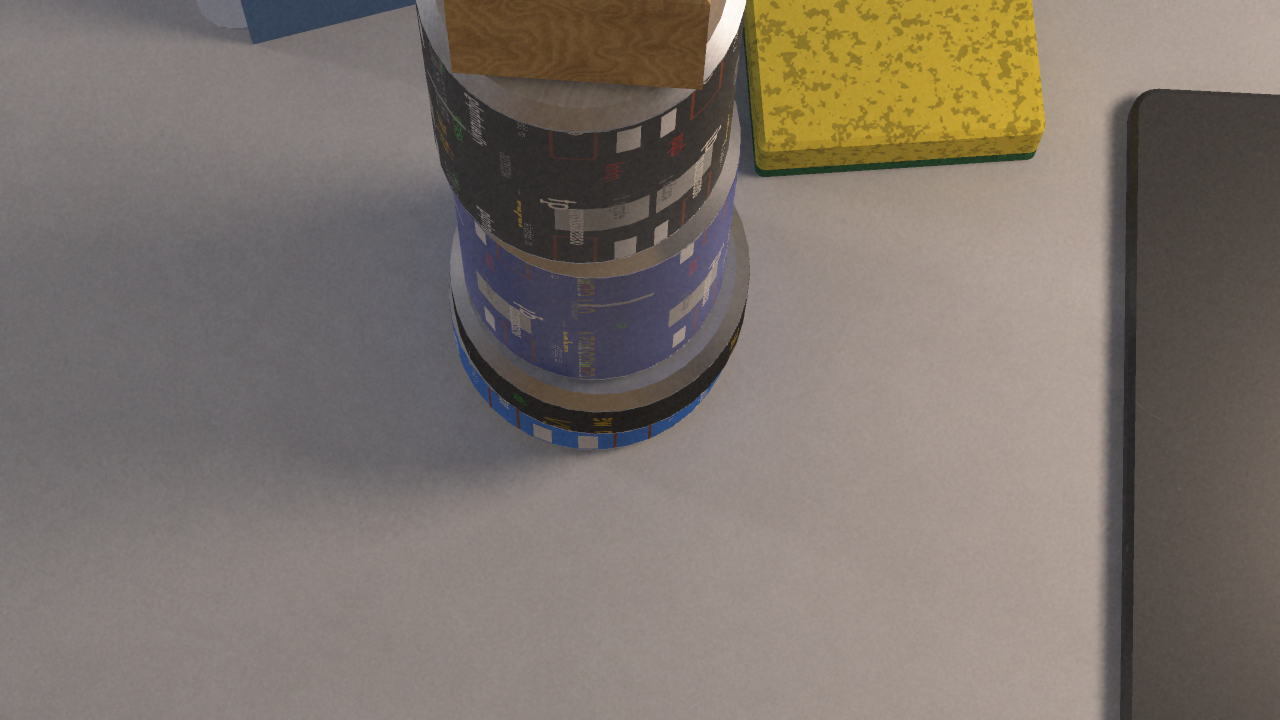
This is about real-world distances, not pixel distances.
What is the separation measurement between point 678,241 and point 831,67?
187 mm

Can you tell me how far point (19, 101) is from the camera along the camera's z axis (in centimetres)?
104.1

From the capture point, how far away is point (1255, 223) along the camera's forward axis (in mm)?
1024

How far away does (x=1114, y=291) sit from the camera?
3.381 feet

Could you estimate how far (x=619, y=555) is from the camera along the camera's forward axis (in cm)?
100.8

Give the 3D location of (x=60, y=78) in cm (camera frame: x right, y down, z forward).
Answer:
(-17.8, -8.7, 104.3)

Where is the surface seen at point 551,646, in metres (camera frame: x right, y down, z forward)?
(-0.026, 0.084, 1.000)

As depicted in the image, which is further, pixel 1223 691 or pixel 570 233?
pixel 1223 691

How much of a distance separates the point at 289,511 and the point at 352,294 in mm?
69

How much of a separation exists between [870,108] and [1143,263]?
0.095m

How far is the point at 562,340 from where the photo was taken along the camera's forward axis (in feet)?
2.978

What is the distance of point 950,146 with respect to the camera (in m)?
1.021

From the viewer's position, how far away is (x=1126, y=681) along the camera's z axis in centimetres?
98.9

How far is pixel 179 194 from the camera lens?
3.394 ft

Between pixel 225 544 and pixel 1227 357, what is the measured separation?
11.95 inches

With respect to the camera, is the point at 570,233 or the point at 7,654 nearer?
the point at 570,233

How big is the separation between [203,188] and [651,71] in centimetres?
33.6

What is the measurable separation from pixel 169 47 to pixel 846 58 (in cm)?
20.9

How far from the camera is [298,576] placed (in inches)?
39.55

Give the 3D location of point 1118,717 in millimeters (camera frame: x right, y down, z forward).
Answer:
(141, 105, 997)
